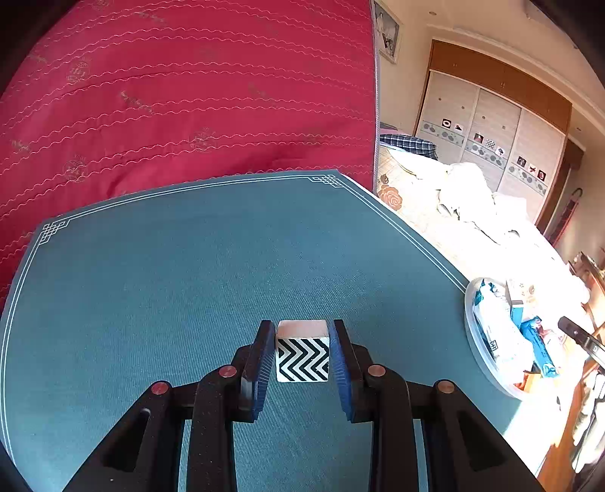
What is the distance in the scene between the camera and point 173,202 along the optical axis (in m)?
0.372

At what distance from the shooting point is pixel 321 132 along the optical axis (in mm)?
619

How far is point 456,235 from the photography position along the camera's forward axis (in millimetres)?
887

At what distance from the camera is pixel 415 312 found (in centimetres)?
28.1

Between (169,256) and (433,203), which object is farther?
(433,203)

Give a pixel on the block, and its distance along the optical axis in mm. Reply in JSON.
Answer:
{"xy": [302, 354], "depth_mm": 118}

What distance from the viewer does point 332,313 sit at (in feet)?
0.852

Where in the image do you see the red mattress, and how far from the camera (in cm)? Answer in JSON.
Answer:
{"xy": [189, 106], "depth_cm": 39.2}

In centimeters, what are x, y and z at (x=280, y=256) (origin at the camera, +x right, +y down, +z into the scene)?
(-3.1, -1.4, 31.4)

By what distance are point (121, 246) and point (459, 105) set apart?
3989mm

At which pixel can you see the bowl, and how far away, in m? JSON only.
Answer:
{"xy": [477, 355], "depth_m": 0.223}

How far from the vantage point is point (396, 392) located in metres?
0.068

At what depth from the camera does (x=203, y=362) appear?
18.8cm

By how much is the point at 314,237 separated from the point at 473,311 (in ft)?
0.847

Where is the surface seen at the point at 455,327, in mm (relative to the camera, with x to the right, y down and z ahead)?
(210, 85, 269)

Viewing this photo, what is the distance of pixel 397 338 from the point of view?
0.247m

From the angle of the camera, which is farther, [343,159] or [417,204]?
[417,204]

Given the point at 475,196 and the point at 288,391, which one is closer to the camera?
the point at 288,391

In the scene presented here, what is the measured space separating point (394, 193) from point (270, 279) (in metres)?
0.908

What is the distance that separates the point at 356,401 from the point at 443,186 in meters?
1.167
